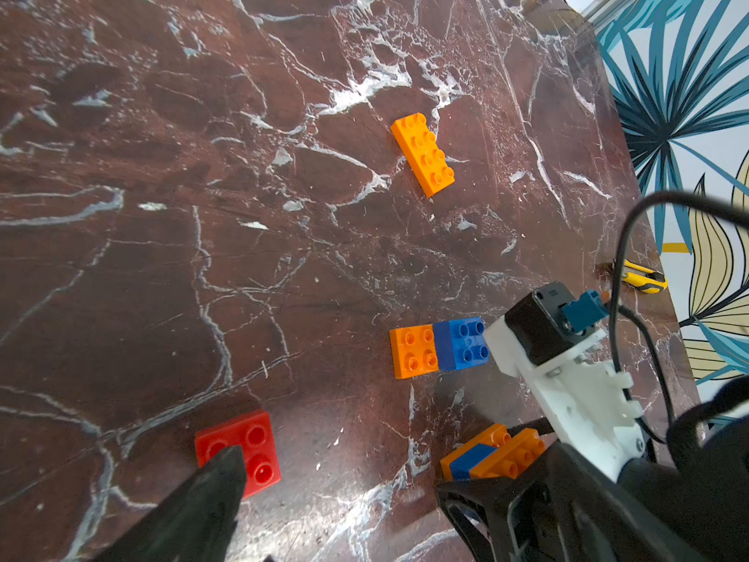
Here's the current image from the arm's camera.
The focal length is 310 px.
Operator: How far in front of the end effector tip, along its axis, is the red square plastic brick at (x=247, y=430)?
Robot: 0.039 metres
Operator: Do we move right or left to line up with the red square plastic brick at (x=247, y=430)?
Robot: left
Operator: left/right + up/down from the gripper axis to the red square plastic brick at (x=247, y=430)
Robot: 0.068 metres to the left, 0.036 metres down
